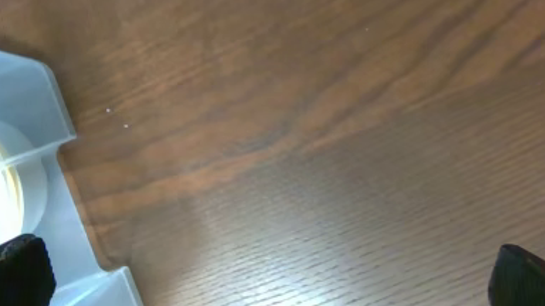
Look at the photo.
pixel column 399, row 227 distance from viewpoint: 32 centimetres.
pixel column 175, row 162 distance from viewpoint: 33 centimetres.
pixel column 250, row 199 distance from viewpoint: 33 centimetres.
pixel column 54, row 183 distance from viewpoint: 34 centimetres.
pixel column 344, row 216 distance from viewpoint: 32 centimetres.
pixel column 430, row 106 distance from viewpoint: 30 centimetres.
